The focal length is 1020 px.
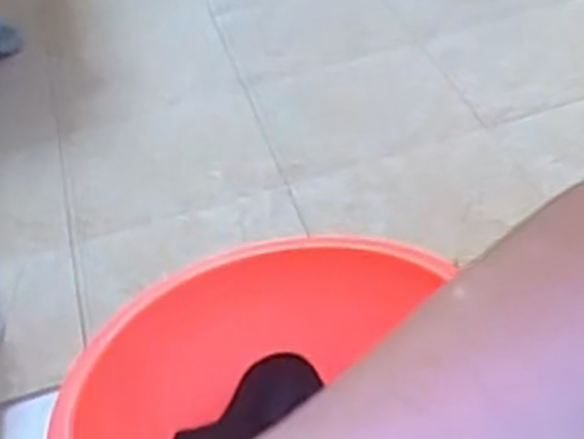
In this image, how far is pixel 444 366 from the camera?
0.967 feet

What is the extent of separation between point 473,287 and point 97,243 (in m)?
1.030

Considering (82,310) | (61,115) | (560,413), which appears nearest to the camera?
(560,413)

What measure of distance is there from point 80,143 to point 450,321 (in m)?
1.328

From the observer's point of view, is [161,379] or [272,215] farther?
[272,215]

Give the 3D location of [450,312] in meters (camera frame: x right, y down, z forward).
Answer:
(0.049, 0.029, 0.311)

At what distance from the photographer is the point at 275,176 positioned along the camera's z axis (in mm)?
1378

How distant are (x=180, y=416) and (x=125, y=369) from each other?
0.060m

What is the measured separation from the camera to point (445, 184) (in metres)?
1.350

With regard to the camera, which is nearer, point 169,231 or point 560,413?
point 560,413

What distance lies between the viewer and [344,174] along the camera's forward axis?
4.491 ft

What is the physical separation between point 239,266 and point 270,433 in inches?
20.50

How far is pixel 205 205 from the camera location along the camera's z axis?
4.566 ft

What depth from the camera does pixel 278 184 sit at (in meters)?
1.376

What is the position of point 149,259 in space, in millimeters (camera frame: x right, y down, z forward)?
(-182, 52, 1328)

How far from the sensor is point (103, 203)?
5.225ft

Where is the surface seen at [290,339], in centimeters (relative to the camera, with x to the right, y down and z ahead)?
(-0.1, 10.0, 84.2)

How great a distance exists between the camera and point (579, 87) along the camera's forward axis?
1490 mm

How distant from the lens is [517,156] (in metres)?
1.409

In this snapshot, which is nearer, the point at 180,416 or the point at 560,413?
the point at 560,413

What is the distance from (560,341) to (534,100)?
3.971 feet

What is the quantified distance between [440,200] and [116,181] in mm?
537

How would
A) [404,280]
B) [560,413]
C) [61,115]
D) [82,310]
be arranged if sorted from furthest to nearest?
[61,115], [82,310], [404,280], [560,413]
